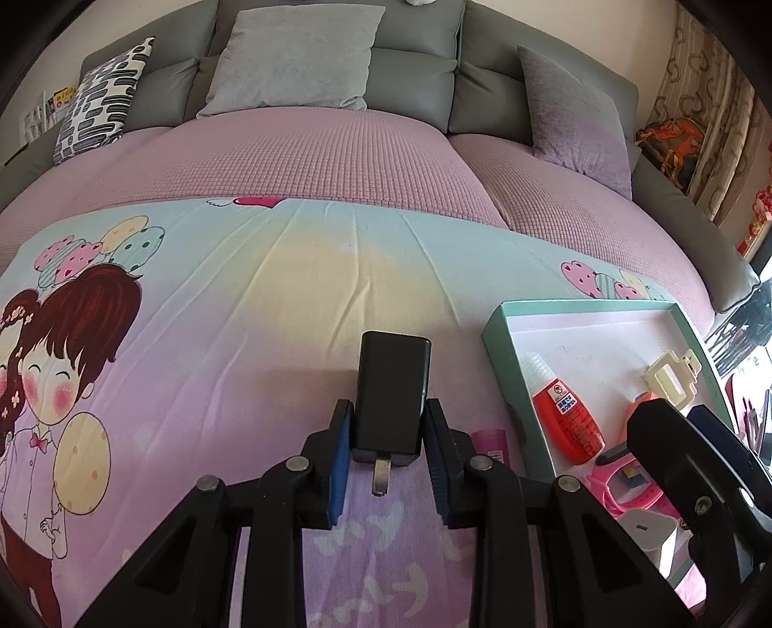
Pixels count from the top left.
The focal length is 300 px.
farther item, the black plug charger at (393, 393) vs the cartoon cloth at (289, 290) ... the cartoon cloth
